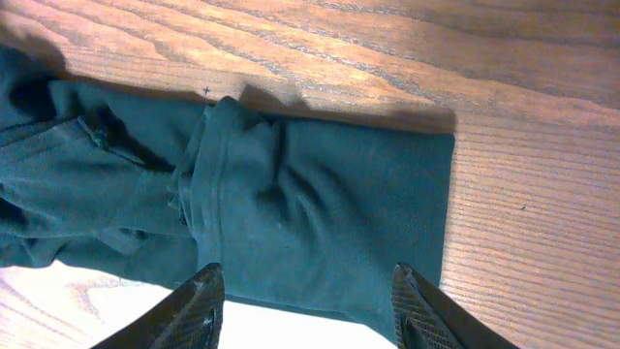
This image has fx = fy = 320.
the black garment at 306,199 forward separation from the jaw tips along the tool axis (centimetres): 12
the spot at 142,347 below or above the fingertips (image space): below
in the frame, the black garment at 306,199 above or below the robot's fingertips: above
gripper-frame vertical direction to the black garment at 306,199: down
